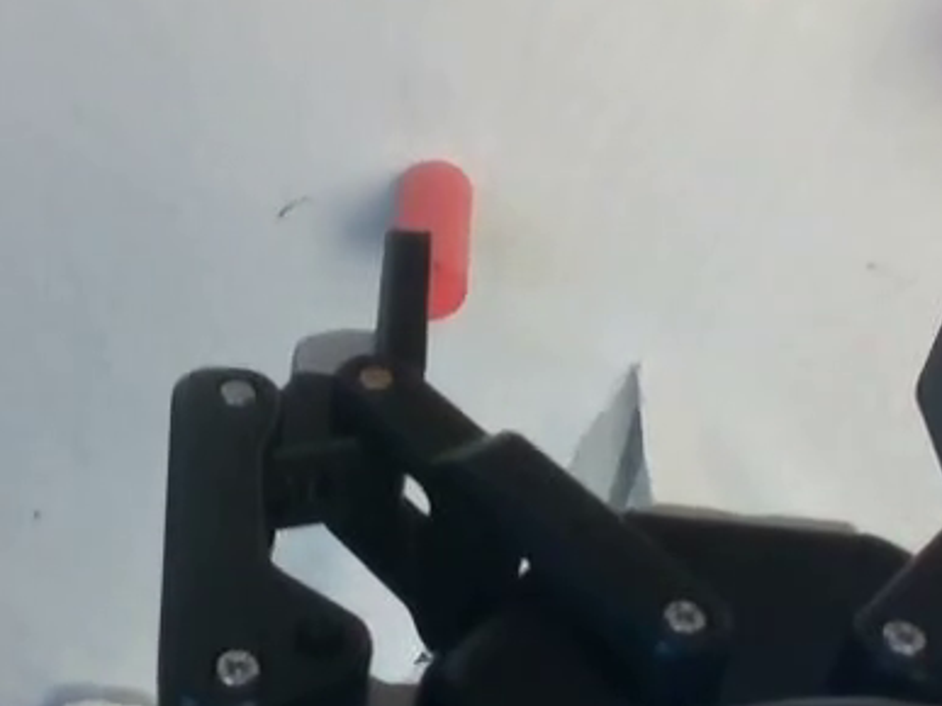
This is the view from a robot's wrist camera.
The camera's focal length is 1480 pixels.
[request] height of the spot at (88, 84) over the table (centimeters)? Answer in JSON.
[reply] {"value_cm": 0.0}
